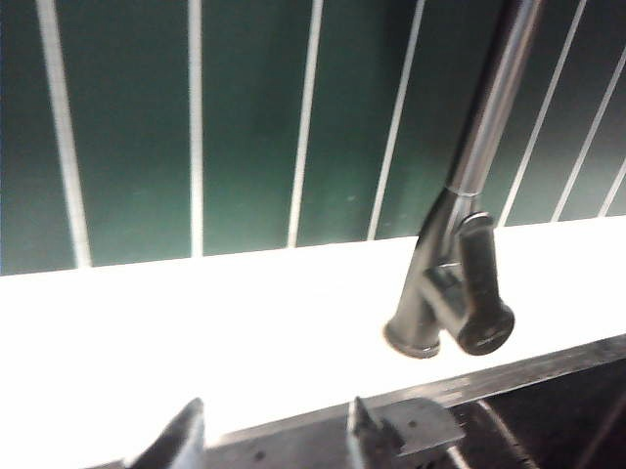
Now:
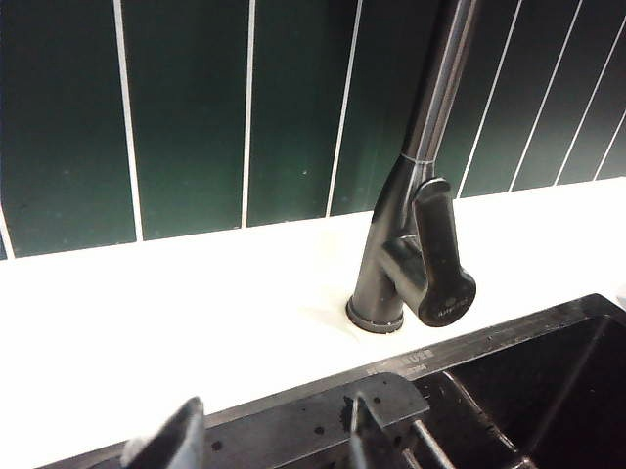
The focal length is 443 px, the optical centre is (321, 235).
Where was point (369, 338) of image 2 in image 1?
[407, 362]
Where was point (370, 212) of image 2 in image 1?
[413, 238]
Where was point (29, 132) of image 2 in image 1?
[110, 157]
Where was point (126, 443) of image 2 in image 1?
hidden
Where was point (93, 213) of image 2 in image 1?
[158, 230]
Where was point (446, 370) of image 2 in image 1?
[482, 399]
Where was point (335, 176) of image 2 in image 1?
[380, 203]
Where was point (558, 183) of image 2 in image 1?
[605, 214]
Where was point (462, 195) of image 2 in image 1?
[507, 224]
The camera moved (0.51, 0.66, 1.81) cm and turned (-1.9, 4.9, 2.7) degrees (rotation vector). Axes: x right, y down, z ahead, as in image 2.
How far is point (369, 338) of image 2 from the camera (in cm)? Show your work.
In image 1: (407, 362)
Lens distortion: small
With the camera's turn undone = (407, 362) rotated by (1.9, -4.9, -2.7) degrees = (373, 341)
Shift in x = 373 - 369 = 4 px, too small to triangulate
Estimated depth ≈ 35.3 cm
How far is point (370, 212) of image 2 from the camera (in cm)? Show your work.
In image 1: (413, 238)
Lens distortion: small
With the camera's turn undone = (413, 238) rotated by (1.9, -4.9, -2.7) degrees = (374, 220)
Shift in y = 220 - 212 = 8 px, too small to triangulate
Estimated depth ≈ 41.9 cm
